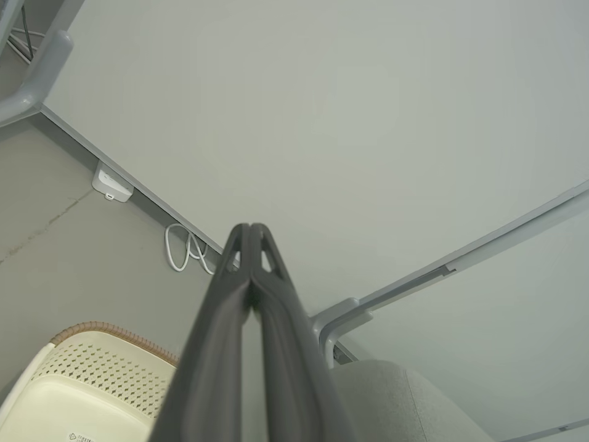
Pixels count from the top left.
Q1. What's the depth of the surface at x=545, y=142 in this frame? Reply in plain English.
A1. The estimated depth of the surface at x=545, y=142 from the camera is 0.661 meters.

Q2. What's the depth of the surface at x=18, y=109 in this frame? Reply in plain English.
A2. The estimated depth of the surface at x=18, y=109 from the camera is 0.531 meters.

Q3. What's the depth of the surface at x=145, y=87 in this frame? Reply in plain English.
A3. The estimated depth of the surface at x=145, y=87 from the camera is 0.574 meters.

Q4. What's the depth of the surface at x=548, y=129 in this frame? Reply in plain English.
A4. The estimated depth of the surface at x=548, y=129 from the camera is 0.645 meters.

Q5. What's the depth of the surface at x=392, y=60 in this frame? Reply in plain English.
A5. The estimated depth of the surface at x=392, y=60 from the camera is 0.567 meters.

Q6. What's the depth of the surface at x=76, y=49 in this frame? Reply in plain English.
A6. The estimated depth of the surface at x=76, y=49 from the camera is 0.528 meters.

